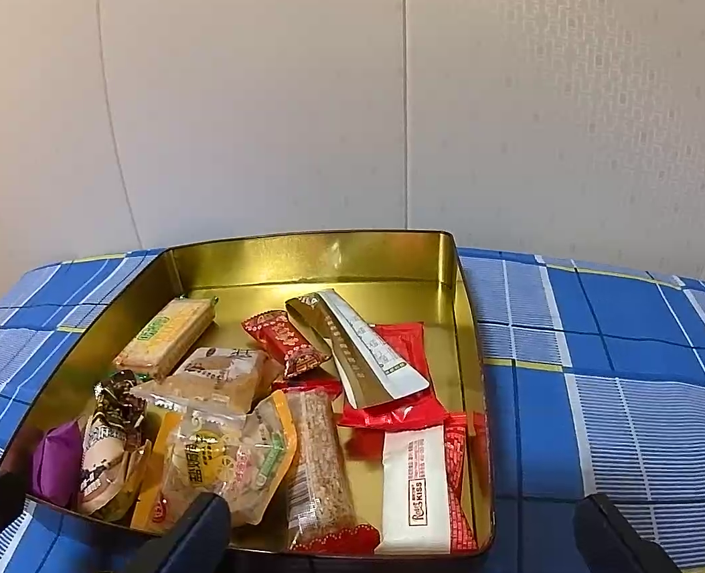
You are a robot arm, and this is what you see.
Question: how far is pixel column 180, row 167 from pixel column 676, row 540 in real life
Tell me briefly.
Answer: I get 24.0 inches.

Question: how far is pixel column 313, row 178 from pixel column 96, row 502 in real life
Tell me briefly.
Answer: I get 15.5 inches.

Question: how far is pixel column 423, row 34 from pixel column 418, row 407 in real life
Tell me briefly.
Answer: I get 14.4 inches.

Question: What depth would a depth sensor at the camera report for pixel column 649, row 460? Tell me briefly.
Answer: Approximately 7.2 inches.

Question: I want to know how far pixel column 676, row 540 is from the camera. Tell me briefly.
Answer: Looks like 5.3 inches.

Question: Which is farther away in this picture, pixel column 418, row 407 or pixel column 313, row 178? Tell me briefly.
Answer: I think pixel column 313, row 178.

